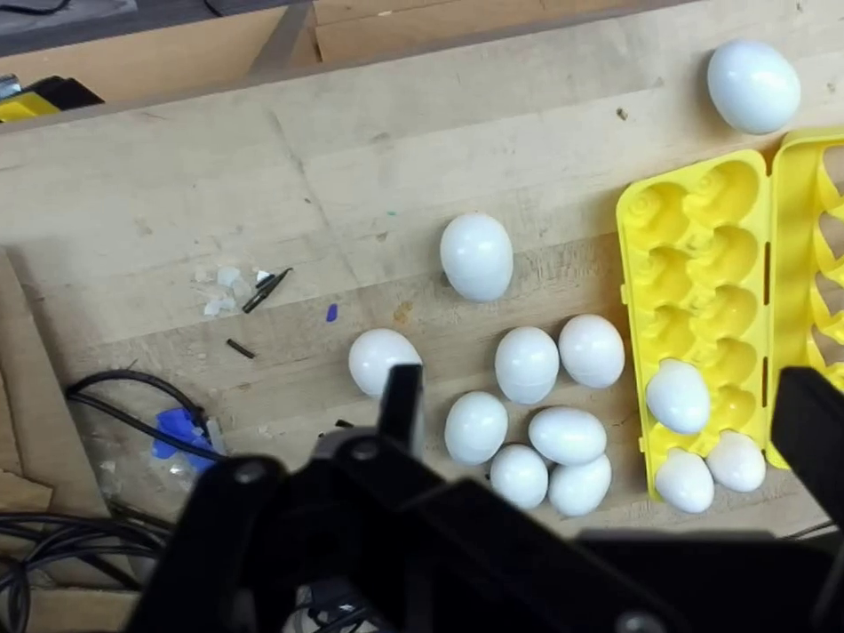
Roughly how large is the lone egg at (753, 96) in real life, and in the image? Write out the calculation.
Real span ≈ 5.4 cm
Edge pixels: (753, 41), (753, 134)
Span in pixels = 134 − 41 = 93 px
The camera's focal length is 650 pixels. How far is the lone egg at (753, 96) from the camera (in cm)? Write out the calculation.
Distance = focal length × real span / span in pixels = 650 × 5.4 / 93 = 37.7 cm
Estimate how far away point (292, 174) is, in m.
0.391
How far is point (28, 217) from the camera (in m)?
0.376
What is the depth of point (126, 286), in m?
0.407
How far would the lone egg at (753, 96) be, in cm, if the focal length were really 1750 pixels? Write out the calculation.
Distance = focal length × real span / span in pixels = 1750 × 5.4 / 93 = 101.6 cm
